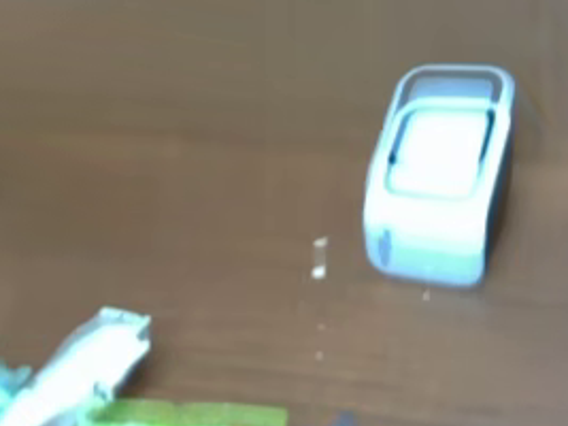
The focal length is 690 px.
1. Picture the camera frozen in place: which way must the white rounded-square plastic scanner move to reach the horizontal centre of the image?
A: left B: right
A: left
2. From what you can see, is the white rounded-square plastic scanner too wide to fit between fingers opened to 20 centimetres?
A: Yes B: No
B: No
